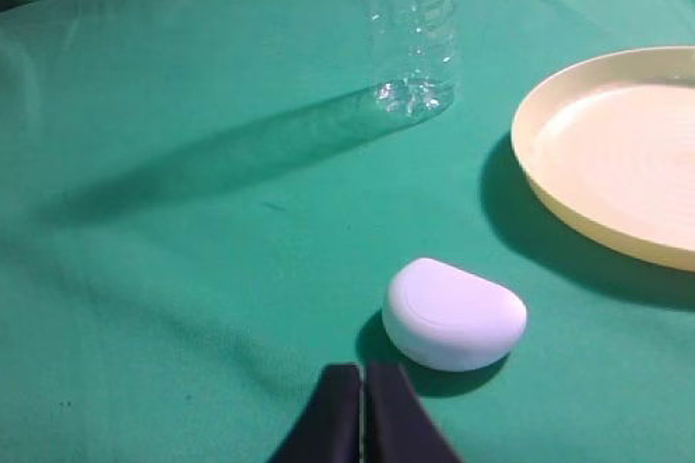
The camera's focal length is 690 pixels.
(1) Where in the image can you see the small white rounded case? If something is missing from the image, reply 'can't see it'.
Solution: <452, 314>
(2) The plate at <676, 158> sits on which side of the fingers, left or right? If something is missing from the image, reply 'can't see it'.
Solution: right
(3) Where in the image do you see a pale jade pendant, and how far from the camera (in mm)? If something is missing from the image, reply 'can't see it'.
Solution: can't see it
